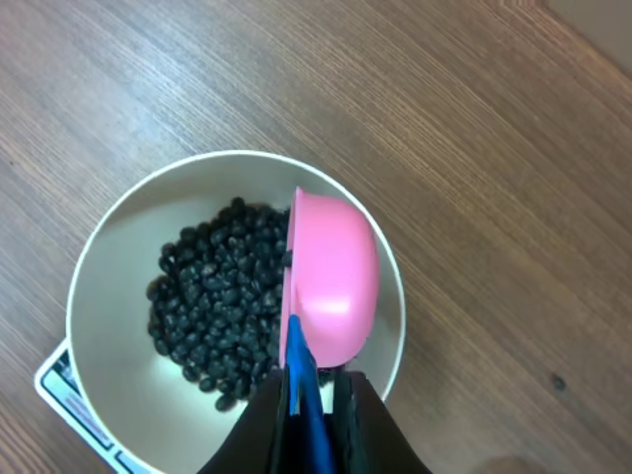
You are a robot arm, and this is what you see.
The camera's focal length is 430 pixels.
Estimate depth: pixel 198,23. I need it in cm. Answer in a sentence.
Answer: Seen from the camera, pixel 198,23 lies at a depth of 33.9cm.
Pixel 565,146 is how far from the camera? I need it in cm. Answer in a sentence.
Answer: Looking through the camera, pixel 565,146 is about 32.8cm away.
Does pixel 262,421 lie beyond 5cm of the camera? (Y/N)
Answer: Y
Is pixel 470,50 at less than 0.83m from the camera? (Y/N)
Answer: Y
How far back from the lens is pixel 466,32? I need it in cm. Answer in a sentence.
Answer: Relative to the camera, pixel 466,32 sits at a depth of 33.9cm.
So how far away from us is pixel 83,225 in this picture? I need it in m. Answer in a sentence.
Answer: The distance between the lens and pixel 83,225 is 0.319m.
